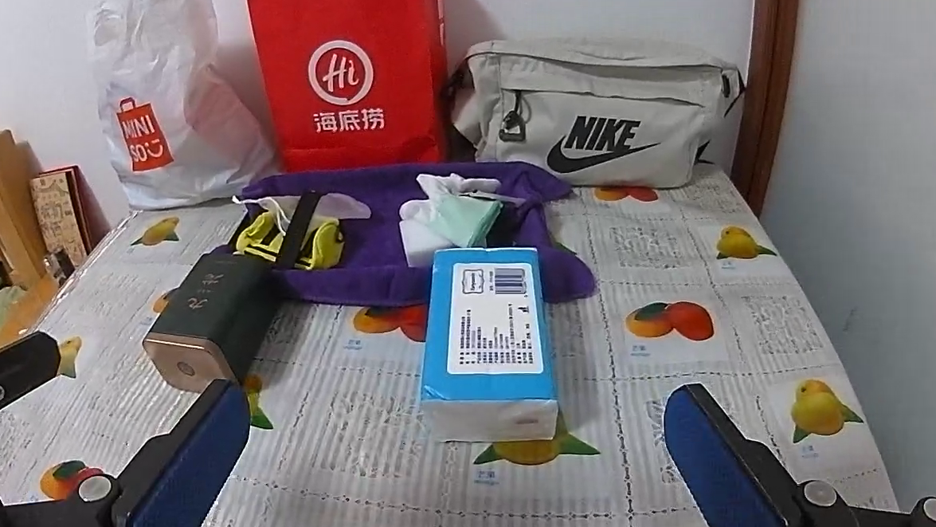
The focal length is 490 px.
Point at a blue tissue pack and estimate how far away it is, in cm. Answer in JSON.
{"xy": [485, 365], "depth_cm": 31.9}
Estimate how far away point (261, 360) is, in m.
0.41
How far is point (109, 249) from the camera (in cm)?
56.1
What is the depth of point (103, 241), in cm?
57.9
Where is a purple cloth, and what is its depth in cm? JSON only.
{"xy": [374, 275], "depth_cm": 43.9}
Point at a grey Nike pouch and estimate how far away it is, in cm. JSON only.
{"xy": [587, 110], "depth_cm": 56.1}
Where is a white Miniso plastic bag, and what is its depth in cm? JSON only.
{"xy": [184, 142], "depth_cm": 54.9}
